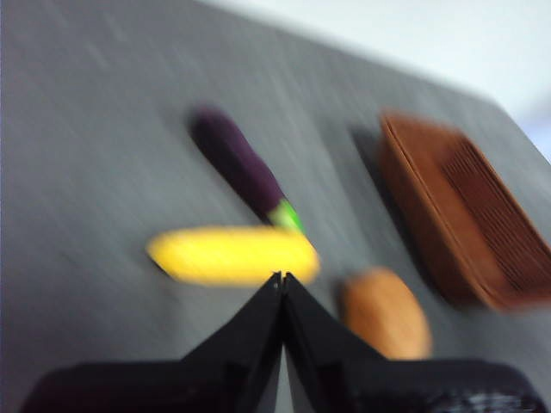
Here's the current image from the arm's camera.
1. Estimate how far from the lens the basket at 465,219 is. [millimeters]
546 mm.
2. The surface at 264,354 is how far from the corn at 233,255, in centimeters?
20.4 cm.
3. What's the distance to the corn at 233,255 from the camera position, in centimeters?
29.2 cm.
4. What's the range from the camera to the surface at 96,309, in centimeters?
25.7 cm.
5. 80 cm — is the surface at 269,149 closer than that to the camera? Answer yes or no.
Yes.
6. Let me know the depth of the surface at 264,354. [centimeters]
9.1 cm.
